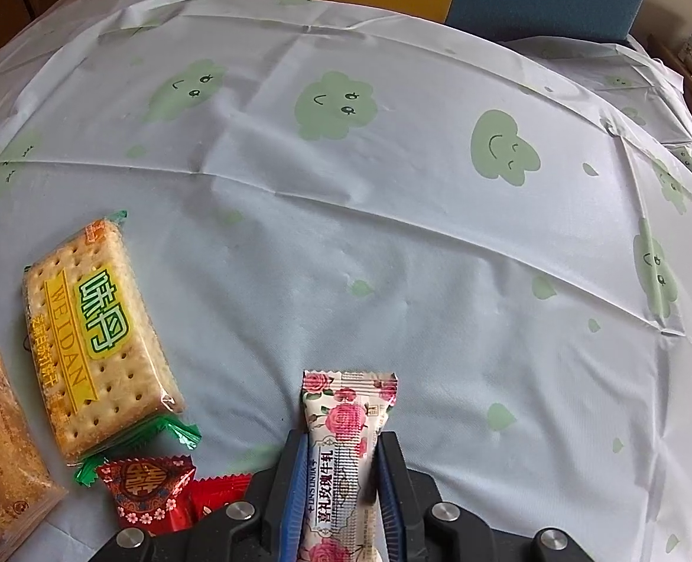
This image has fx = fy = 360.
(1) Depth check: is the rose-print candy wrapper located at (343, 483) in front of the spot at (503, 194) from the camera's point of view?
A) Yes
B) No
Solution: A) Yes
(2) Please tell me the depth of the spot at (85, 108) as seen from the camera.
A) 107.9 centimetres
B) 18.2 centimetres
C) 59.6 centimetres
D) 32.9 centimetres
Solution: B) 18.2 centimetres
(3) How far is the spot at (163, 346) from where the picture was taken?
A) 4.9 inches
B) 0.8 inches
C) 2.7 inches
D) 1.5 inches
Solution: A) 4.9 inches
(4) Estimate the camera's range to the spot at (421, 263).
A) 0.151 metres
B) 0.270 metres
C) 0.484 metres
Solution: A) 0.151 metres
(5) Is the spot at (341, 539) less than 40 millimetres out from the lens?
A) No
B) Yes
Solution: A) No
